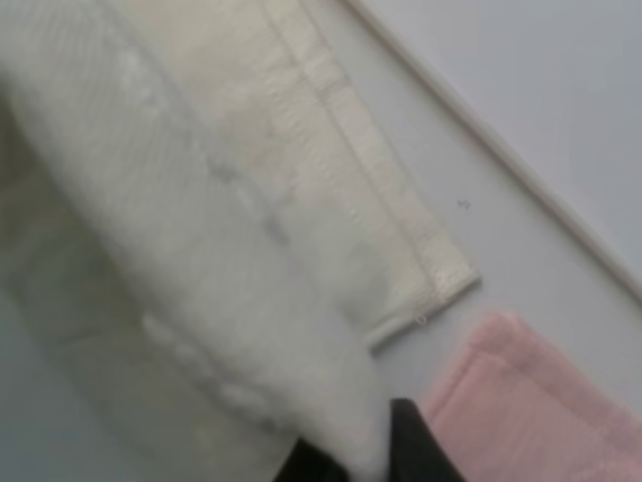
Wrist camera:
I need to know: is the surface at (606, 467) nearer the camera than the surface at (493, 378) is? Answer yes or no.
yes

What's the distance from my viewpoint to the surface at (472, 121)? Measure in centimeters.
23.4 centimeters from the camera.

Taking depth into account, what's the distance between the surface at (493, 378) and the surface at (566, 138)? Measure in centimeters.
Approximately 8.8 centimeters.

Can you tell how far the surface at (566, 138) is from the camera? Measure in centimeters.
24.2 centimeters.

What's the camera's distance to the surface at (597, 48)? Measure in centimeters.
The surface at (597, 48) sits about 24.6 centimeters away.

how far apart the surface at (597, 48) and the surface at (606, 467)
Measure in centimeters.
They're about 18.9 centimeters apart.

